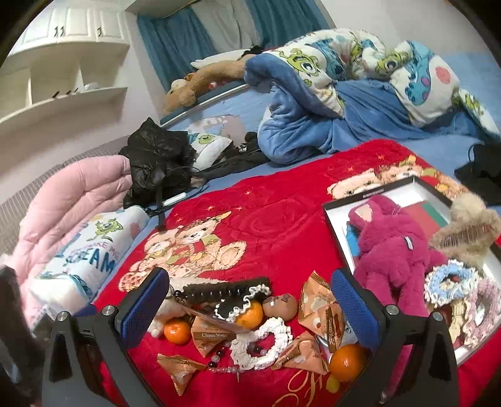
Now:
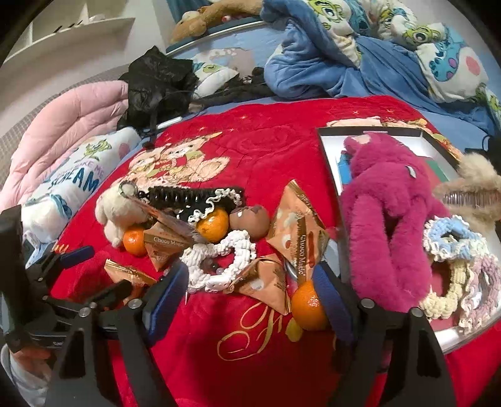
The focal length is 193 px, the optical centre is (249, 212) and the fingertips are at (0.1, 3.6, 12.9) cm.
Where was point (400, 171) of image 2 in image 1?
[401, 246]
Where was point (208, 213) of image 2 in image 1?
[246, 308]
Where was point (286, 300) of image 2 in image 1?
[324, 364]
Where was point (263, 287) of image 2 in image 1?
[305, 360]
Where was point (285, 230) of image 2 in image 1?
[314, 314]
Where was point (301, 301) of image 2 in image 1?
[337, 362]
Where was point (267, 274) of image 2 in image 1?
[306, 350]
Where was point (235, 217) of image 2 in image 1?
[268, 307]
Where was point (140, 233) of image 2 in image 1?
[182, 326]
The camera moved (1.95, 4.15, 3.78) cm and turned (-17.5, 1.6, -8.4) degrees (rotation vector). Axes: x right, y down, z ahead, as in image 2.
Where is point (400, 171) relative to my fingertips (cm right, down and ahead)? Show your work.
Match in image 1: (401, 246)
Lens distortion: too large to triangulate
Depth ≈ 11.7 cm
Right of the camera ≈ 12.1 cm
Down from the camera ≈ -3.3 cm
From the fingertips = (right, down, depth) - fingertips = (12.1, -3.3, 11.7) - (0.1, 3.6, 12.9) = (12.0, -6.9, -1.2) cm
Would closing now pinch that exact spot? no
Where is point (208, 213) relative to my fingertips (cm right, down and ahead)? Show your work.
Match in image 1: (246, 308)
Lens distortion: too large to triangulate
Depth ≈ 19.1 cm
Right of the camera = (x - centre x) * depth / focal length = (208 - 249) * 19.1 / 193 = -4.1 cm
Down from the camera = (y - centre y) * depth / focal length = (213 - 212) * 19.1 / 193 = 0.1 cm
From the fingertips = (right, down, depth) - fingertips = (-4.1, 0.1, 19.1) - (0.1, 3.6, 12.9) = (-4.2, -3.5, 6.2) cm
Would closing now pinch that exact spot? no
